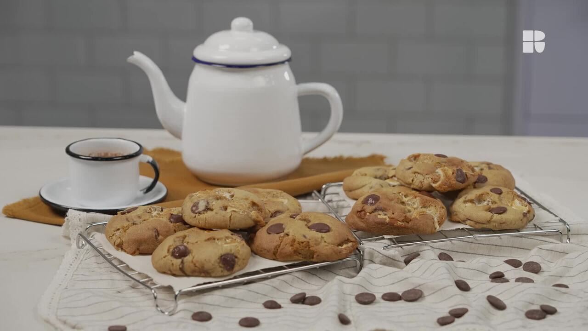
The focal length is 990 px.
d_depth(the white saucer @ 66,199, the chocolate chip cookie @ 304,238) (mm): 156
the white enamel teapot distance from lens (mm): 975
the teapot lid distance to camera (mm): 976
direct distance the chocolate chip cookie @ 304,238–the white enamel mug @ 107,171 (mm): 226
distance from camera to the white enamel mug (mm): 921
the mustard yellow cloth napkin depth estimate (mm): 1028
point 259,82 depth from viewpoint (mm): 977
